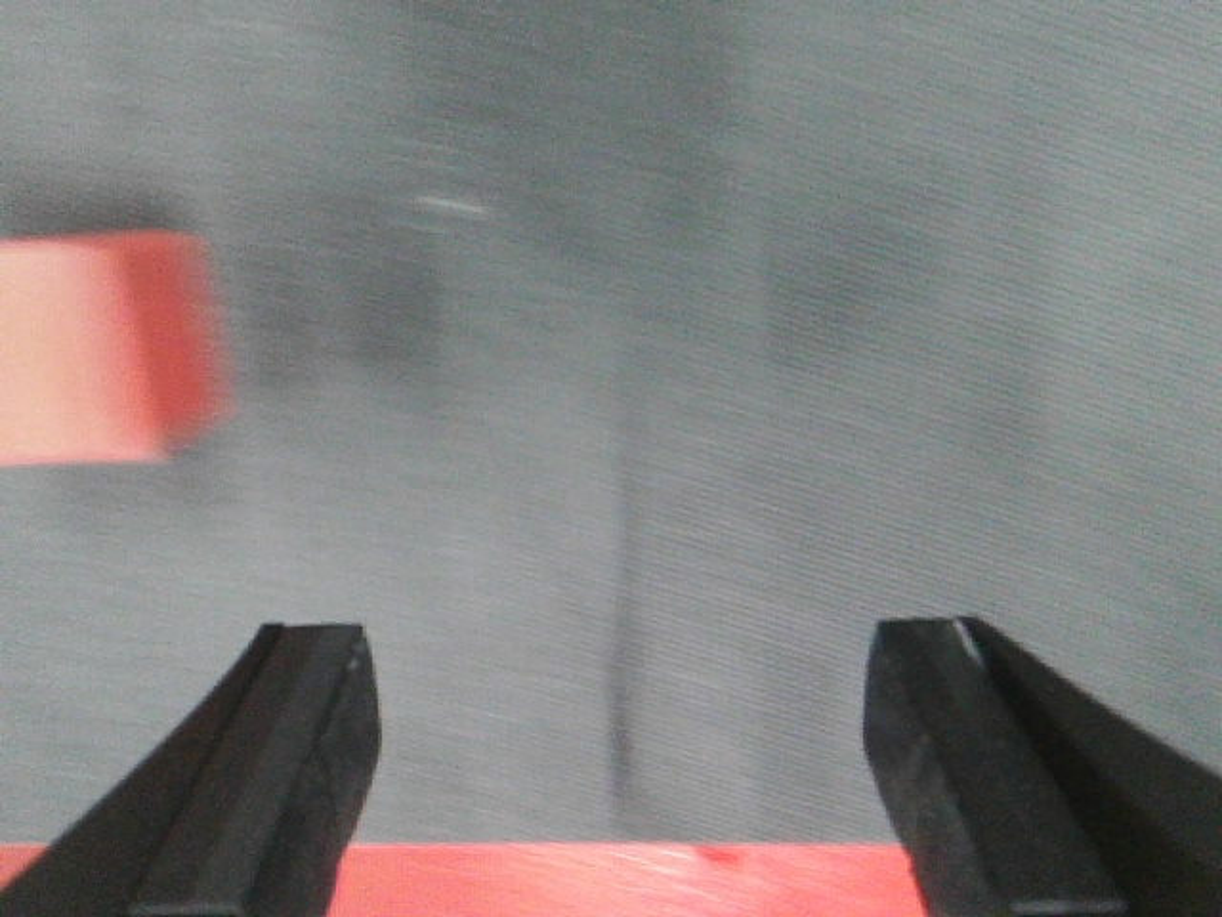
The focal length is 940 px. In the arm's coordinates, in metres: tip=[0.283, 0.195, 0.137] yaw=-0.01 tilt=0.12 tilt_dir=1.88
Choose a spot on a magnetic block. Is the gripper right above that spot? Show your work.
Magnetic block: at (105, 348)
Going straight down, the gripper lands at: (619, 484)
Gap right in the picture ≈ -0.080 m
Gap up in the picture ≈ 0.032 m
Picture right, in the arm's axes = (cos(yaw), sin(yaw)) = (cos(-0.01), sin(-0.01)) = (1.000, -0.010)
Picture up, in the arm's axes = (-sin(yaw), cos(yaw)) = (0.010, 1.000)
Move = gap right · picture right + gap up · picture up = -0.080 · (1.000, -0.010) + 0.032 · (0.010, 1.000) = (-0.080, 0.033) m
New position = tip + move = (0.283, 0.195) + (-0.080, 0.033) = (0.203, 0.228) m
Distance to move = √((-0.080)² + 0.033²) = 0.087 m
Lined up (within 0.02 m)? 0.087 ≥ 0.02, so no
